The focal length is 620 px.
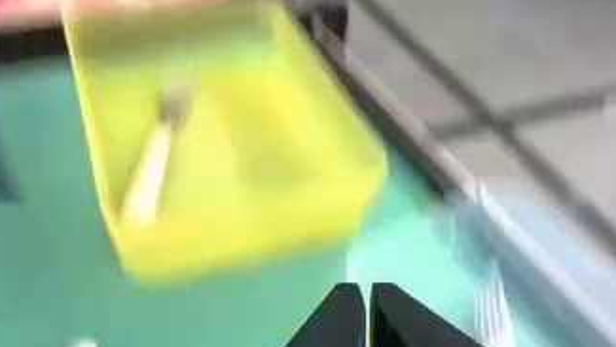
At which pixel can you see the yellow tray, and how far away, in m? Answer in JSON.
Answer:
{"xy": [220, 139], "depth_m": 0.513}

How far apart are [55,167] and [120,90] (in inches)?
4.46

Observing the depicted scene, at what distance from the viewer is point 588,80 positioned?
7.653 ft

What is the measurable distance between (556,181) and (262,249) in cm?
165.0

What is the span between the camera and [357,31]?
2.432 metres

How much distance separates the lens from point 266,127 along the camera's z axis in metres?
0.530

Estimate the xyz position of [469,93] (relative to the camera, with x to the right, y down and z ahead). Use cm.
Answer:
(56.9, -27.9, 218.3)

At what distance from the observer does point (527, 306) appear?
0.408m

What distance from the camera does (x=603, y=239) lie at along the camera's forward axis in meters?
1.694

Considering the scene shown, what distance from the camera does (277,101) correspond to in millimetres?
555

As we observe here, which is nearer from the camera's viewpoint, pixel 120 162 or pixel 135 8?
pixel 120 162

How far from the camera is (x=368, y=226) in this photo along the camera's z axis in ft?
1.498

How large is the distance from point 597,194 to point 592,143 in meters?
0.260

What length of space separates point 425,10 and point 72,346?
248.5 centimetres

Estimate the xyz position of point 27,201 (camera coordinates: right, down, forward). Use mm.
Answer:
(-198, 20, 436)

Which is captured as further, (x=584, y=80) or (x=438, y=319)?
(x=584, y=80)

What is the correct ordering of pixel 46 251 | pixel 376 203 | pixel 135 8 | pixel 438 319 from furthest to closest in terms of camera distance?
pixel 135 8 → pixel 376 203 → pixel 46 251 → pixel 438 319

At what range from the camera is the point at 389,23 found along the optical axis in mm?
2511
